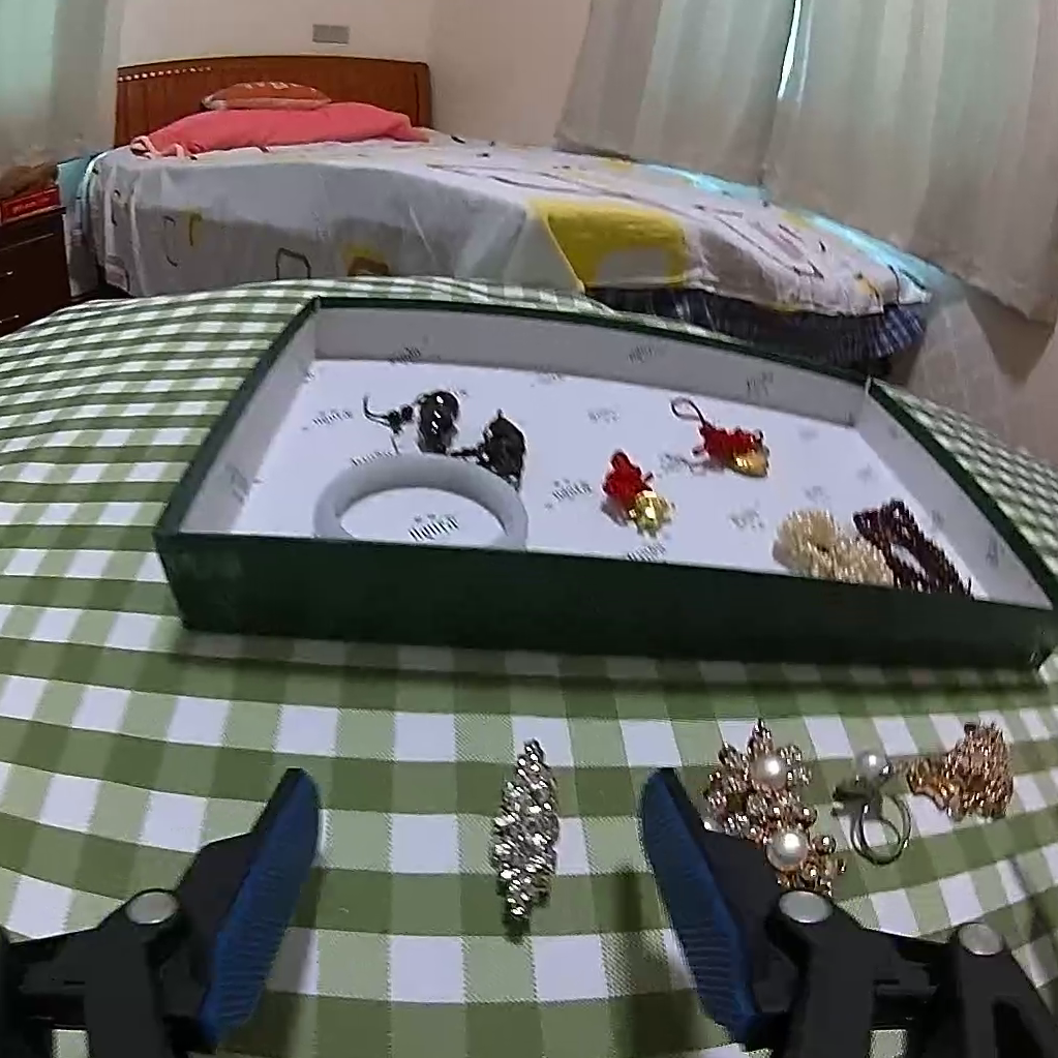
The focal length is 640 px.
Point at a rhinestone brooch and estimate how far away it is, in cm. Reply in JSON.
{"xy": [526, 836], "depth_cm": 13.0}
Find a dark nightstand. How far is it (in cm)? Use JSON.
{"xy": [2, 272], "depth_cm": 126.1}
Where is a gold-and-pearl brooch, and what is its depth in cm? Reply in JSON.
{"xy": [767, 794], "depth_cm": 13.0}
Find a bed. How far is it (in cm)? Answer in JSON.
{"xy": [483, 215], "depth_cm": 48.7}
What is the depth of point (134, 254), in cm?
119.4
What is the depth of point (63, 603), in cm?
16.8
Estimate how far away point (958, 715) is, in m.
0.17
